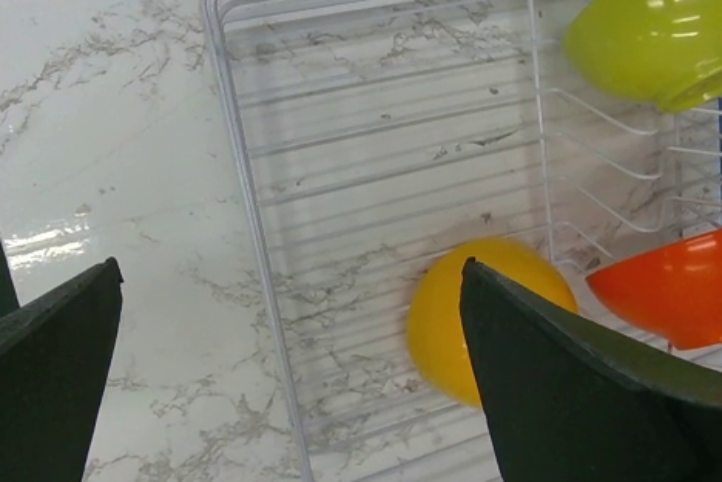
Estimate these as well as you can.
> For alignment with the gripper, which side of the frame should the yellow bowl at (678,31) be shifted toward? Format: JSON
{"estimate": "left"}
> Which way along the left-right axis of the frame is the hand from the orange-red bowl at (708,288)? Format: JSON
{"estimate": "left"}
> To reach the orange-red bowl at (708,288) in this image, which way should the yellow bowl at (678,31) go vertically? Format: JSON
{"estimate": "down"}
